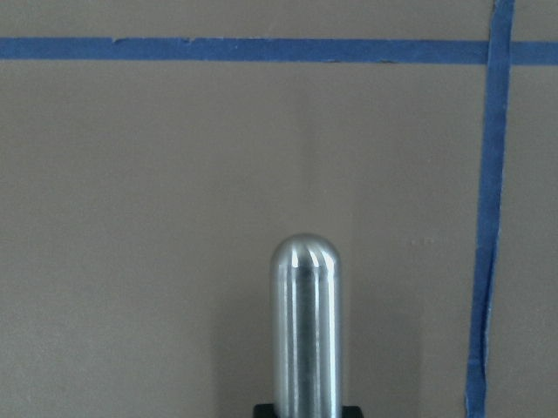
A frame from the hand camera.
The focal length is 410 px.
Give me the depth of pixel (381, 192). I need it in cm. 18.1 centimetres
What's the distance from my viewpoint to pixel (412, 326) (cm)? 18.5 centimetres
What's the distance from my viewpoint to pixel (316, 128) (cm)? 18.0 centimetres
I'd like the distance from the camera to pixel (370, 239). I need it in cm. 18.3 centimetres
